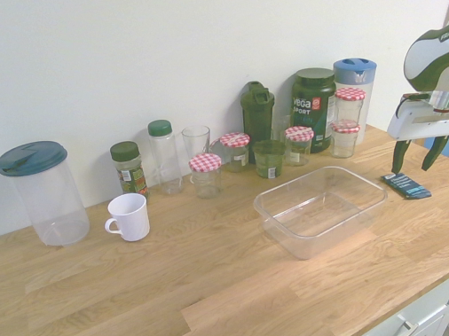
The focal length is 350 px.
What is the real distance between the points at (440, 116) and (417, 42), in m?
0.21
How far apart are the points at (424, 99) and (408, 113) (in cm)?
4.8
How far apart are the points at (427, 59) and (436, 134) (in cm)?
24.9
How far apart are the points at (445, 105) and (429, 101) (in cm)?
3.1
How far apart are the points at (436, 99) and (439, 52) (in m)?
0.18
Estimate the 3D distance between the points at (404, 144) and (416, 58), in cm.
22.2
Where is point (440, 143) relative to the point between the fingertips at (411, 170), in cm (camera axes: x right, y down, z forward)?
4.4, -5.8, -4.5
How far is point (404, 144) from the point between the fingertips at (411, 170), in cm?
10.4
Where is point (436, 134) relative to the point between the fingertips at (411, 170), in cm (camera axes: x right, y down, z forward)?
1.5, -7.1, -7.6
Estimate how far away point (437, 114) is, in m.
0.74
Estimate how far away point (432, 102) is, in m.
0.71
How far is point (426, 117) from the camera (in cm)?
73.4
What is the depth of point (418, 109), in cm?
71.3
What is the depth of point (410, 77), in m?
0.61
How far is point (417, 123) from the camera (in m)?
0.73
